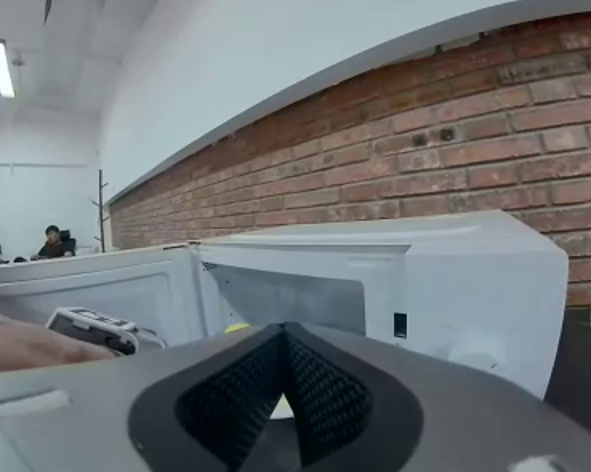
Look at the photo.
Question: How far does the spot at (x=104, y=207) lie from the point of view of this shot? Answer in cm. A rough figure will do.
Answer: The spot at (x=104, y=207) sits about 329 centimetres away.

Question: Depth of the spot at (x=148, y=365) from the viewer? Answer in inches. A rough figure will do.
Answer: That's 3 inches.

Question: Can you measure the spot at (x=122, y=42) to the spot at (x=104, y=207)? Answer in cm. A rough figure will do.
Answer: Around 252 centimetres.

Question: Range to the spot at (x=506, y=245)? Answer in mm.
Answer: Somewhere near 119 millimetres.

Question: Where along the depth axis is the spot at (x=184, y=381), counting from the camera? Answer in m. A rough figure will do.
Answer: About 0.07 metres from the camera.

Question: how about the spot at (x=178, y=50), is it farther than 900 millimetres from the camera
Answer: Yes

